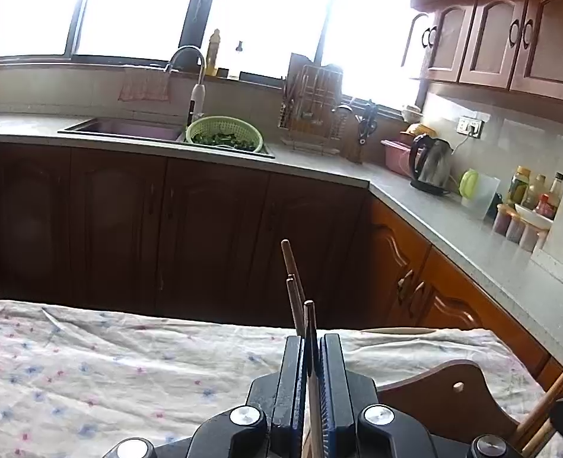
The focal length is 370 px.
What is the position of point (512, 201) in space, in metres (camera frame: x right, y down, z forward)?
(0.820, -0.110, 1.124)

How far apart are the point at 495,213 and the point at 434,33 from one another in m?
0.86

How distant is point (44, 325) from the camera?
0.36 metres

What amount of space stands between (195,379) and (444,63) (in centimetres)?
150.6

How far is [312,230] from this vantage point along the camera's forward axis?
132.7 cm

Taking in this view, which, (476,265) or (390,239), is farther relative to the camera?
(390,239)

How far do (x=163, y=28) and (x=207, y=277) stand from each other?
1292 millimetres

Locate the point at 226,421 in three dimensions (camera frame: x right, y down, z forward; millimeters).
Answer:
(-13, 44, 75)

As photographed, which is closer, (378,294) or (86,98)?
(378,294)

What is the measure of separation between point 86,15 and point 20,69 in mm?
444

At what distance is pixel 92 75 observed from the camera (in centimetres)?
147.3

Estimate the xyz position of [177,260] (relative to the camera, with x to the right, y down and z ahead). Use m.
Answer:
(-0.384, 0.111, 1.306)

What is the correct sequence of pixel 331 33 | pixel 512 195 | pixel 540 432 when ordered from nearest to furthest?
pixel 540 432
pixel 512 195
pixel 331 33

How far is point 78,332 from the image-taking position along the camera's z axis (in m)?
0.37

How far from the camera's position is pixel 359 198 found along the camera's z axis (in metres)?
1.30

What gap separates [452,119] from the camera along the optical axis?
5.478 feet

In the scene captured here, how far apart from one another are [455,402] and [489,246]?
0.83 metres

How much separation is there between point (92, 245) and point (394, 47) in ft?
5.73

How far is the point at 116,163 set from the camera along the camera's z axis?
1126 mm

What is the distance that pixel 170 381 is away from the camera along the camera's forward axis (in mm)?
342

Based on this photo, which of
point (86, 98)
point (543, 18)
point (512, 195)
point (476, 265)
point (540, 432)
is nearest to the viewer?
point (540, 432)

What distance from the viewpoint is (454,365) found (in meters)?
0.17

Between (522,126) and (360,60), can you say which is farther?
(360,60)
